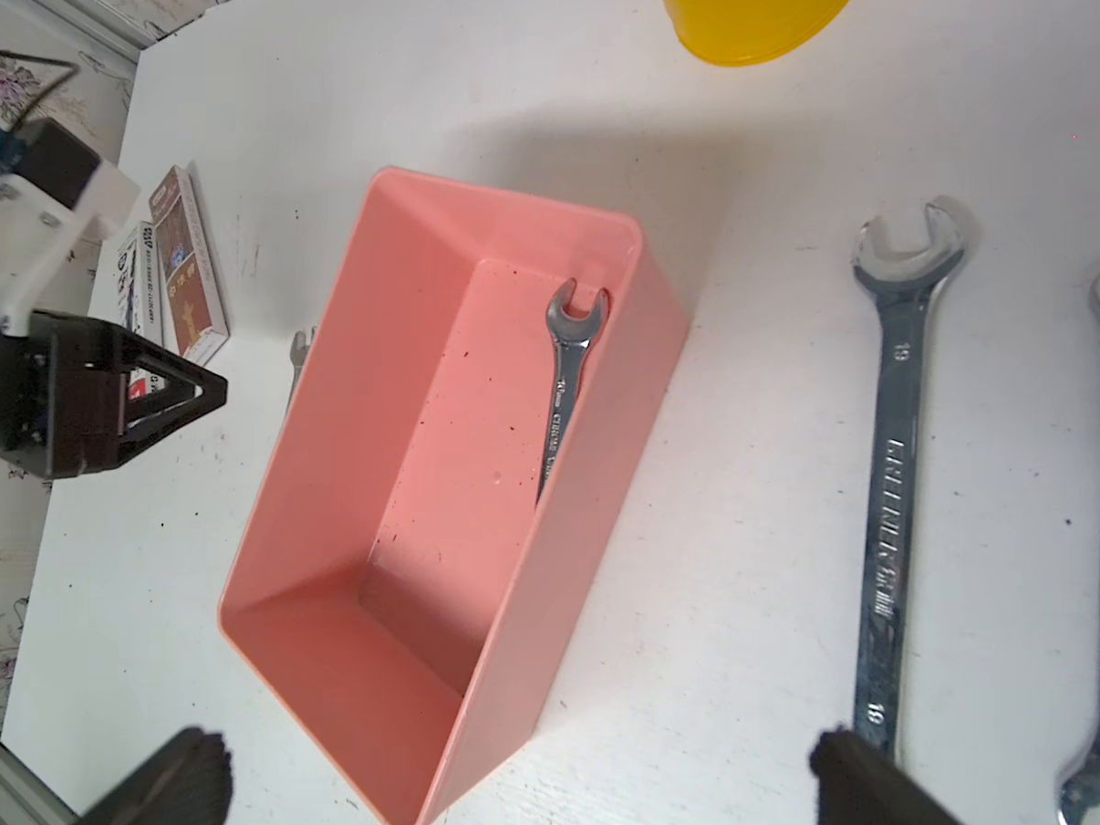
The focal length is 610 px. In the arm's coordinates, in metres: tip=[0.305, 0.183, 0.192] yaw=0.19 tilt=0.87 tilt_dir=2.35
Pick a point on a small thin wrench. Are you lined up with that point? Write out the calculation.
Small thin wrench: at (902, 277)
Spot straight below the gripper: (757, 642)
Gap right in the picture ~ 0.066 m
Gap up in the picture ~ 0.131 m
Picture right, in the arm's axes = (cos(yaw), sin(yaw)) = (cos(0.19), sin(0.19)) = (0.982, 0.189)
Picture up, in the arm's axes = (-sin(yaw), cos(yaw)) = (-0.189, 0.982)
Move = gap right * picture right + gap up * picture up = 0.066 * (0.982, 0.189) + 0.131 * (-0.189, 0.982) = (0.040, 0.141) m
Target = tip + move = (0.305, 0.183) + (0.040, 0.141) = (0.345, 0.324) m
Length of the move = sqrt(0.040**2 + 0.141**2) = 0.147 m
Lined up (within 0.02 m)? 0.147 >= 0.02, so no
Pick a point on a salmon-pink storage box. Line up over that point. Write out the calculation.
Salmon-pink storage box: at (409, 586)
Spot straight below the gripper: (757, 642)
Gap right in the picture ~ -0.185 m
Gap up in the picture ~ 0.017 m
Picture right, in the arm's axes = (cos(yaw), sin(yaw)) = (cos(0.19), sin(0.19)) = (0.982, 0.189)
Picture up, in the arm's axes = (-sin(yaw), cos(yaw)) = (-0.189, 0.982)
Move = gap right * picture right + gap up * picture up = -0.185 * (0.982, 0.189) + 0.017 * (-0.189, 0.982) = (-0.185, -0.018) m
Target = tip + move = (0.305, 0.183) + (-0.185, -0.018) = (0.120, 0.165) m
Length of the move = sqrt((-0.185)**2 + (-0.018)**2) = 0.186 m
Already lined up (within 0.02 m)? 0.186 >= 0.02, so no
